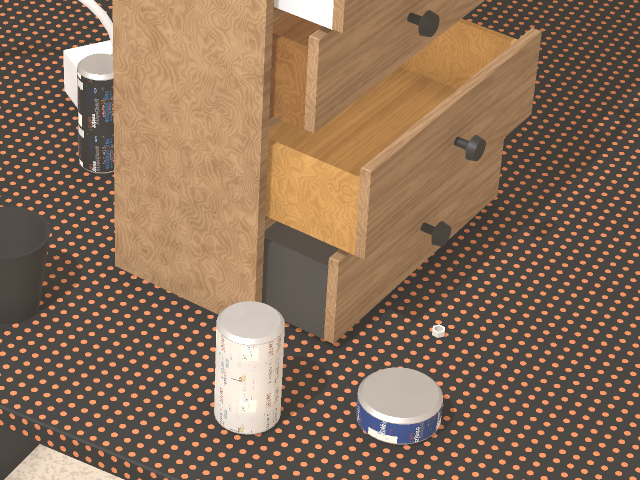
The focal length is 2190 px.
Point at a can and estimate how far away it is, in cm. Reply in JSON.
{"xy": [248, 367], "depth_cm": 210.0}
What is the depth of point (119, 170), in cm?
228.6
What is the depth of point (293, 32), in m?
2.272
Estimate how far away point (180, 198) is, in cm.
225.3
